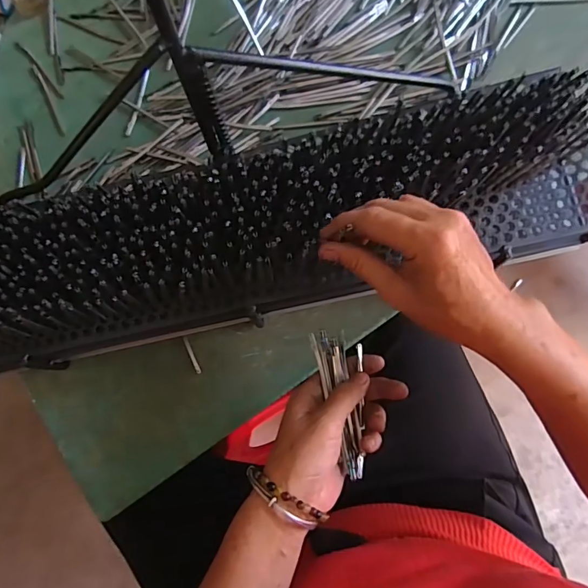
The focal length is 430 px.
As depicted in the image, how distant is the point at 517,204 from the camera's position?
38.3 cm

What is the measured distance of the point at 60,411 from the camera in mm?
435

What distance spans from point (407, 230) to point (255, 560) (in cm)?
24.3

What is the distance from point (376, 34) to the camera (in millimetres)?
506

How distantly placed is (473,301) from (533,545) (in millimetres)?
292

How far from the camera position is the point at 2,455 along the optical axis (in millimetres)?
1086

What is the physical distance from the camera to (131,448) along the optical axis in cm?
43.4

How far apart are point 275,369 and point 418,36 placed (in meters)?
0.400

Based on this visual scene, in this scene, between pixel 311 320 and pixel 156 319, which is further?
pixel 311 320

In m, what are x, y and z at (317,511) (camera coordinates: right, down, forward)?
(0.015, 0.155, 0.308)

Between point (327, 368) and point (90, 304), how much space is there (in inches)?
7.87

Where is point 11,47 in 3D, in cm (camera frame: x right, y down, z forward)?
(-35.4, -30.8, 51.4)

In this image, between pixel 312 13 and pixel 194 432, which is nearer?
pixel 194 432

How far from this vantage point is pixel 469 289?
10.54 inches

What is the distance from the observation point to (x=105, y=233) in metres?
0.339

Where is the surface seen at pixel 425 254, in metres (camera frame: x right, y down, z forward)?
(0.074, -0.023, 0.259)

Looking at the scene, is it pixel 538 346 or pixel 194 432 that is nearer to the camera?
pixel 538 346

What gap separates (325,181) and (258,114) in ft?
0.642

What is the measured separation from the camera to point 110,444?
0.435 metres

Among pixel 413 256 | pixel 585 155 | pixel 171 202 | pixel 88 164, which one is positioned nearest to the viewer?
pixel 413 256

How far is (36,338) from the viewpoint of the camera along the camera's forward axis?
364 millimetres

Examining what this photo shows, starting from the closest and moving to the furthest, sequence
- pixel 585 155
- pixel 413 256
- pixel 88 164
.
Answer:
pixel 413 256, pixel 585 155, pixel 88 164

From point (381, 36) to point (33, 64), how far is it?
0.418 m
